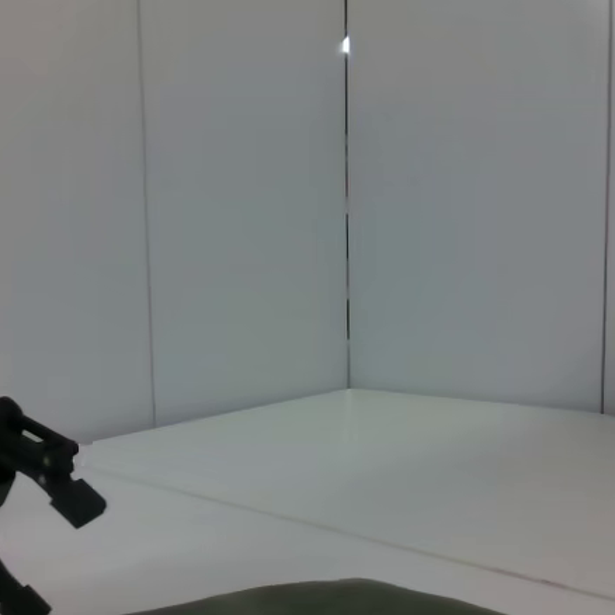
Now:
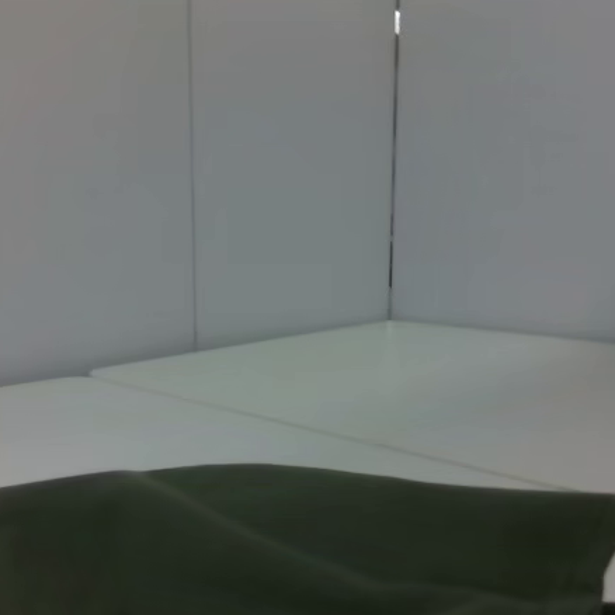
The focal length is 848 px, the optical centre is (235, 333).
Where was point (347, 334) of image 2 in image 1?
[306, 404]
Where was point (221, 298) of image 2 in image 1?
[179, 372]
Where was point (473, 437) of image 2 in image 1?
[419, 516]
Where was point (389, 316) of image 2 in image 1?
[348, 384]
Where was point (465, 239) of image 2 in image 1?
[418, 307]
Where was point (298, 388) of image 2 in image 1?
[252, 465]
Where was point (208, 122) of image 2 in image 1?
[162, 202]
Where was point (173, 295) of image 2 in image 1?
[130, 371]
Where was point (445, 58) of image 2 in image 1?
[392, 135]
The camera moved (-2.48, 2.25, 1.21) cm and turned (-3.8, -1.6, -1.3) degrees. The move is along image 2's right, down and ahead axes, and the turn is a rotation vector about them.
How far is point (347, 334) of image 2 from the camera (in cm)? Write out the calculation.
In image 1: (306, 404)
Lens distortion: small
With the camera's turn undone = (306, 404) rotated by (3.8, 1.6, 1.3) degrees = (329, 350)
Parallax in x = 329 - 347 = -18 px
Pixels from centre = 329 - 235 = 94 px
Depth = (focal length × move right - pixels from centre × move ahead) / parallax = (848 × (-2.48) - 94 × 1.21) / (-18) = (-2103.04 - 113.74) / (-18) = -2216.78 / (-18) = 123.2 cm
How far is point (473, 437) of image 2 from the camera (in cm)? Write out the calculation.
In image 1: (419, 516)
Lens distortion: small
With the camera's turn undone = (419, 516) rotated by (3.8, 1.6, 1.3) degrees = (438, 463)
Parallax in x = 438 - 473 = -35 px
Pixels from centre = 438 - 235 = 203 px
Depth = (focal length × move right - pixels from centre × move ahead) / parallax = (848 × (-2.48) - 203 × 1.21) / (-35) = (-2103.04 - 245.63) / (-35) = -2348.67 / (-35) = 67.1 cm
